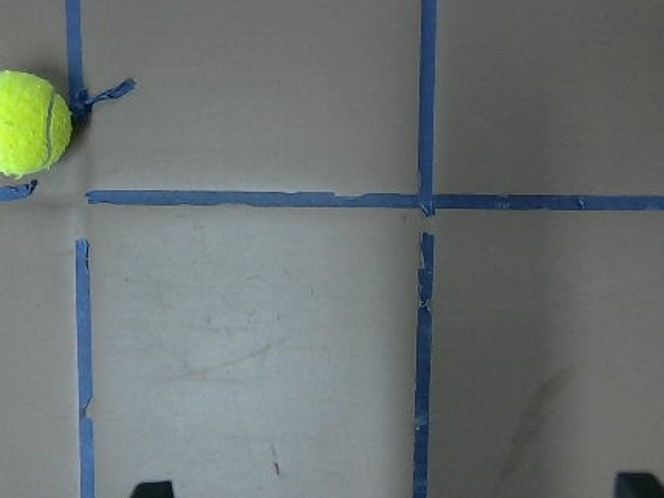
how far away is the point at 290,390 from the camera in this shot
51.3 cm.
camera to the point at 547,54 distance pls
47.4 cm.
Give me the depth of the point at 96,347.
51.4 cm.
Tell me the distance between the point at 610,412 and the point at 96,347.
36.7 cm.
how far away is the point at 514,320 from the camera in this shot
49.9 cm.
What's the distance to the point at 610,412 from the camera position?
50.5 cm.
